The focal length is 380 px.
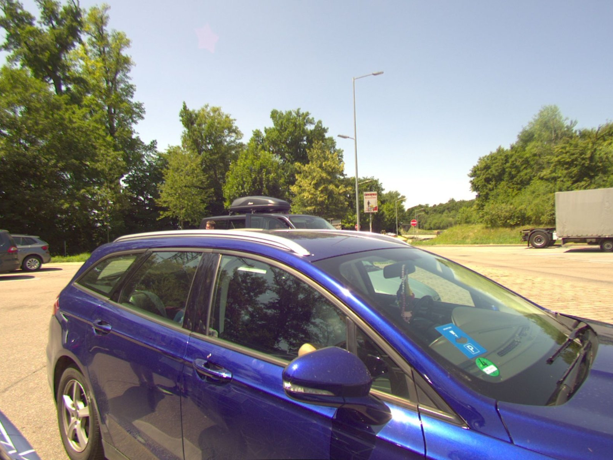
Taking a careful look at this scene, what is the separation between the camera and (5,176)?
23.6 meters

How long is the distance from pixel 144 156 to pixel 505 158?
42.8 metres

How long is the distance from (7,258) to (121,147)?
24790mm

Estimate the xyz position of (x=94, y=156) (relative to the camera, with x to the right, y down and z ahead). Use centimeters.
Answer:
(-1549, -518, 2761)

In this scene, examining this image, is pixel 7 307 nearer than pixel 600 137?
Yes

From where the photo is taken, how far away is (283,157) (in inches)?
2861

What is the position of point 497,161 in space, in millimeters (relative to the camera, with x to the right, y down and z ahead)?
(23198, -8070, 46999)

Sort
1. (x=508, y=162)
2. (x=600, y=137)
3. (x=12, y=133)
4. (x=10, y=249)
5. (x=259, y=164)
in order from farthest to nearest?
(x=508, y=162), (x=600, y=137), (x=259, y=164), (x=12, y=133), (x=10, y=249)

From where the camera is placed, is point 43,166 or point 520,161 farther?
point 520,161

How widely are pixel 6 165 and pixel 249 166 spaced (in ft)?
58.8

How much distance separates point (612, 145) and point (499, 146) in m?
11.6

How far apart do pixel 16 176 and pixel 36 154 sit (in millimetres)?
1976

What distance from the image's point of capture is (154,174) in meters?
38.6

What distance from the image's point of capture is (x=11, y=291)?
10431 millimetres

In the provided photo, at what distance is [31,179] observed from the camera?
25534 millimetres

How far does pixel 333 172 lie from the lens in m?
25.5

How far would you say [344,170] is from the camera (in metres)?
24.2

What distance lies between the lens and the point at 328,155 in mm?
25269

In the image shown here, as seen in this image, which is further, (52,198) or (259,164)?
(259,164)

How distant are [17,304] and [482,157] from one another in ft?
174

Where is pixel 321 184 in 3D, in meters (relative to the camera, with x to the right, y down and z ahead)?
(0.94, -2.81, 24.37)

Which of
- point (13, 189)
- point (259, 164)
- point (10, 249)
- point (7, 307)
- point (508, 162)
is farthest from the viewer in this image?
point (508, 162)

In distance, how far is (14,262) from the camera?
13100 millimetres
